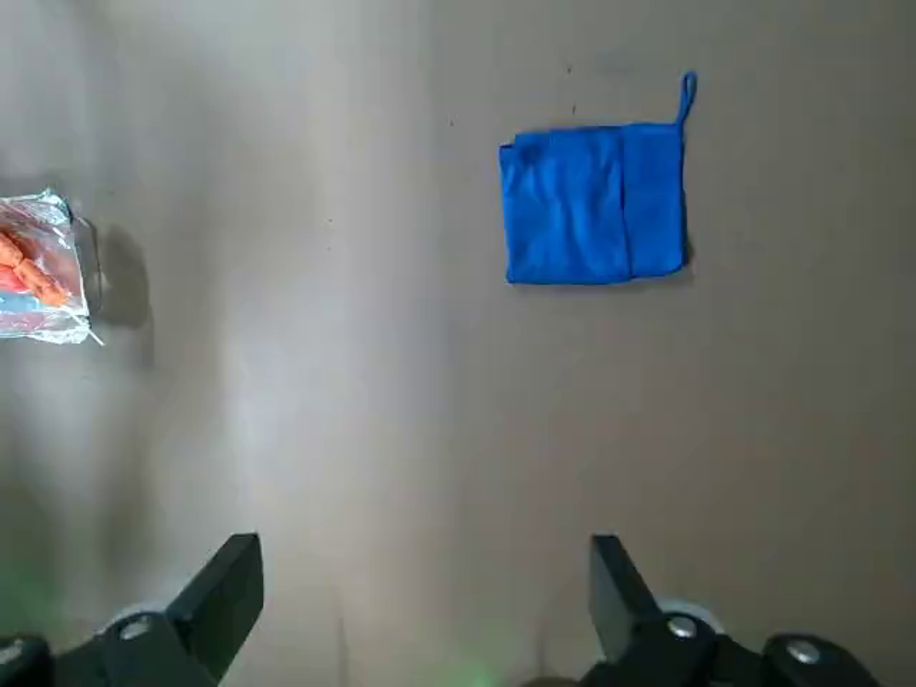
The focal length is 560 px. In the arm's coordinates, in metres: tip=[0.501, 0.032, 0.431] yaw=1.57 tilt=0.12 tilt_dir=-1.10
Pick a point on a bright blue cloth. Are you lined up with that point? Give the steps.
Bright blue cloth: at (593, 196)
Spot straight below the gripper: (496, 328)
Gap right in the picture ≈ 0.093 m
Gap up in the picture ≈ 0.130 m
Picture right, in the arm's axes = (cos(yaw), sin(yaw)) = (cos(1.57), sin(1.57)) = (0.001, 1.000)
Picture up, in the arm's axes = (-sin(yaw), cos(yaw)) = (-1.000, 0.001)
Move = gap right × picture right + gap up × picture up = 0.093 × (0.001, 1.000) + 0.130 × (-1.000, 0.001) = (-0.130, 0.093) m
New position = tip + move = (0.501, 0.032) + (-0.130, 0.093) = (0.371, 0.125) m
Length of the move = √((-0.130)² + 0.093²) = 0.160 m
Lined up (within 0.02 m)? 0.160 ≥ 0.02, so no
